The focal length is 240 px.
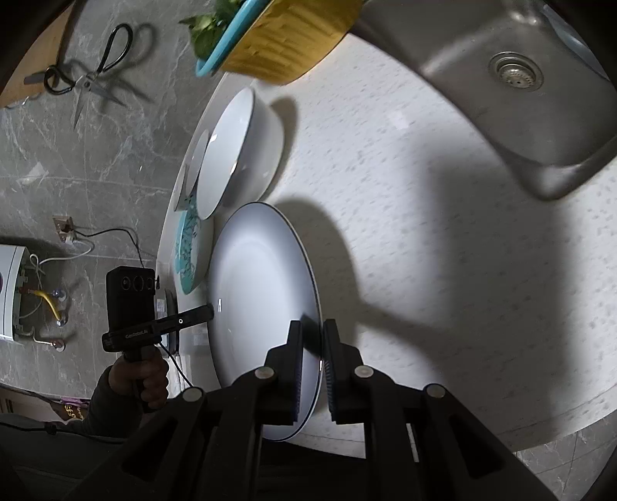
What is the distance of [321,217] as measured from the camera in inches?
7.62

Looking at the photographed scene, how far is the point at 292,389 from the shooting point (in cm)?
7.7

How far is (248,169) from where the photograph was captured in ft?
0.644

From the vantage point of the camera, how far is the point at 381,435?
0.162ft

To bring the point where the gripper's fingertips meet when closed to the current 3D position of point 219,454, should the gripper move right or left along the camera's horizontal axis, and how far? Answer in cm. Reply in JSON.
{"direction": "left", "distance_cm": 2.3}

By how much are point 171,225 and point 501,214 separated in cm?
88.4

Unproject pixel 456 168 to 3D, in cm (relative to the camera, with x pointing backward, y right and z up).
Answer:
(-10.8, 8.6, 5.7)

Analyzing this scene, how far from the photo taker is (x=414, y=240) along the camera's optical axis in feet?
0.429

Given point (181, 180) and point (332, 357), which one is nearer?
point (332, 357)

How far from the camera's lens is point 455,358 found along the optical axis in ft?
0.342

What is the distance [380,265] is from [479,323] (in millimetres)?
73

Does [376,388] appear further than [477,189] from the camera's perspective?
No

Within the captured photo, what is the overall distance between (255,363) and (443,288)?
0.167 meters

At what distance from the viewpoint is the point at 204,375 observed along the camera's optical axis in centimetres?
45.1

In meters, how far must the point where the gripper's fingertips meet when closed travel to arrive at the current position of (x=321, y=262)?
0.074

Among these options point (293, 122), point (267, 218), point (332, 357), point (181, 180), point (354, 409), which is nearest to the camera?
point (354, 409)

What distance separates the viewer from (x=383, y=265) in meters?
0.147

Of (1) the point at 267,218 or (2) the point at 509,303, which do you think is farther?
(1) the point at 267,218

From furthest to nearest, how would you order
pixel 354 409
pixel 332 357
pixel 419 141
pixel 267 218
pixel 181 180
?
pixel 181 180 > pixel 267 218 > pixel 419 141 > pixel 332 357 > pixel 354 409

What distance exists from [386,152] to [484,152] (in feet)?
0.231

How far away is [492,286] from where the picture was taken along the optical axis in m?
0.093

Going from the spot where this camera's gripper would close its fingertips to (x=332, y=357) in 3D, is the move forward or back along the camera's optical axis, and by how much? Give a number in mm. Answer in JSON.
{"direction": "back", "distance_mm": 38}

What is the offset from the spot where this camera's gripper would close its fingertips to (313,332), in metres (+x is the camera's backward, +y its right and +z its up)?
(-0.003, 0.002, -0.001)

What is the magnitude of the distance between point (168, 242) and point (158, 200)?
0.235m

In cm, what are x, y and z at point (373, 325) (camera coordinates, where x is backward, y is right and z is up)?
(-14.9, 4.3, -3.8)

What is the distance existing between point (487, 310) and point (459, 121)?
0.368 ft

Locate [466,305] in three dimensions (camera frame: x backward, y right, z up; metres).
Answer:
(-0.103, 0.084, -0.020)
